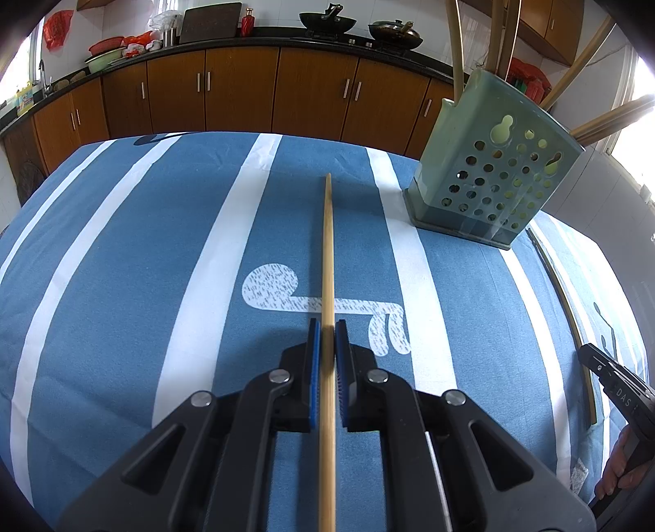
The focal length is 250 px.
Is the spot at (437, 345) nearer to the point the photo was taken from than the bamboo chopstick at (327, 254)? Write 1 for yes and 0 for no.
1

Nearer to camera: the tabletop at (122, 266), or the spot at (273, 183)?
the tabletop at (122, 266)

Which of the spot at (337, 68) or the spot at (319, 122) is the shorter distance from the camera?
the spot at (337, 68)

